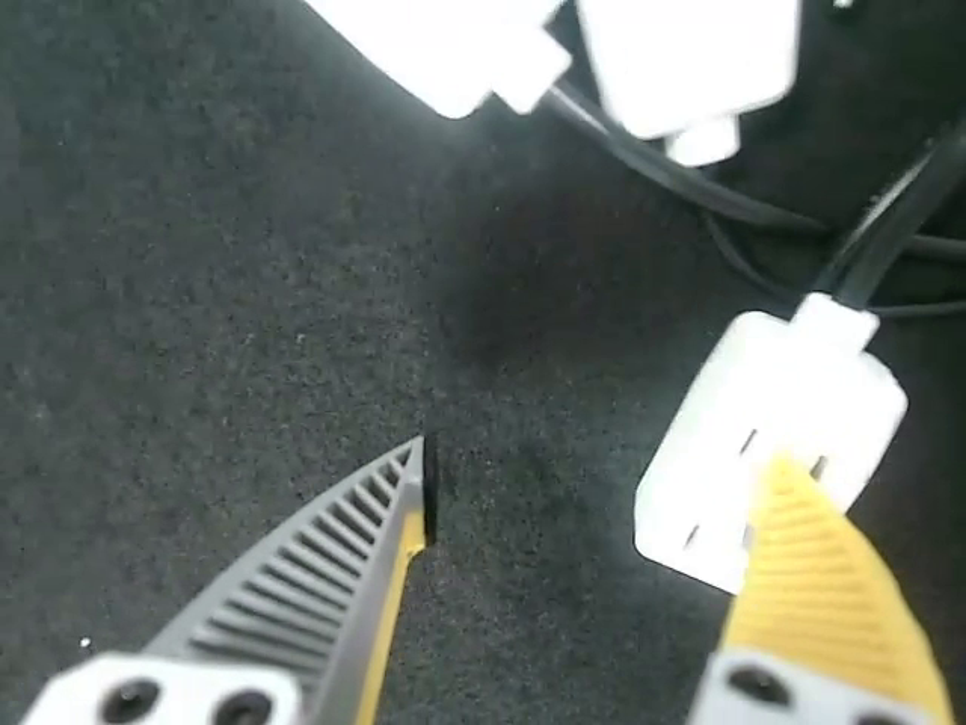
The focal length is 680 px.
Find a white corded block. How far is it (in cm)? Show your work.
Location: (793, 388)
Opposite edges: (702, 580), (847, 308)
Apparent span = sqrt((847 - 702)**2 + (580 - 308)**2) = 308 px
Physical span ~ 5.4 cm
Distance from the camera = focal length * physical span / apparent span = 680 * 5.4 / 308 = 11.9 cm
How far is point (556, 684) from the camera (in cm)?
15.9
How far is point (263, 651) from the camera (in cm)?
8.0
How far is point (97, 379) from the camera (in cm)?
14.8
